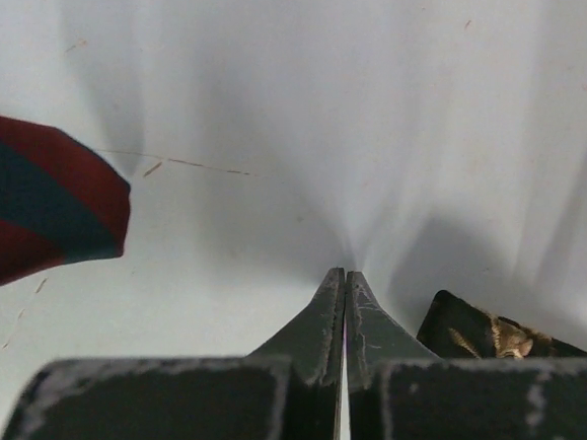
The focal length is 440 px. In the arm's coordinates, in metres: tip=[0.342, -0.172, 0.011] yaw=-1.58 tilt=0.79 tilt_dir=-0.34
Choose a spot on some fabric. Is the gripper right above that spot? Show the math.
Fabric: pixel (24, 208)
Spot straight below the gripper: (340, 277)
Error right in the image ≈ -0.074 m
Error up in the image ≈ 0.032 m
Image right, in the arm's axes = (cos(yaw), sin(yaw)) = (cos(-1.58), sin(-1.58)) = (-0.009, -1.000)
Image up, in the arm's axes = (-sin(yaw), cos(yaw)) = (1.000, -0.009)
Move = error right × image right + error up × image up = -0.074 × (-0.009, -1.000) + 0.032 × (1.000, -0.009) = (0.033, 0.074) m
Target = tip + move = (0.342, -0.172) + (0.033, 0.074) = (0.375, -0.098) m
Distance to move = √(0.033² + 0.074²) = 0.081 m
Lined up (within 0.02 m)? 0.081 ≥ 0.02, so no
